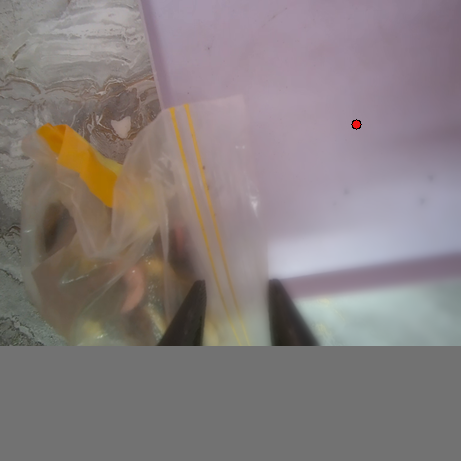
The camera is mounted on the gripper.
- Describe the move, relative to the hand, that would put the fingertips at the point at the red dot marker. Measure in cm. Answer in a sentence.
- To land the fingertips on the point at the red dot marker, translate the gripper 8.2 cm right, 5.6 cm up and 7.5 cm forward.
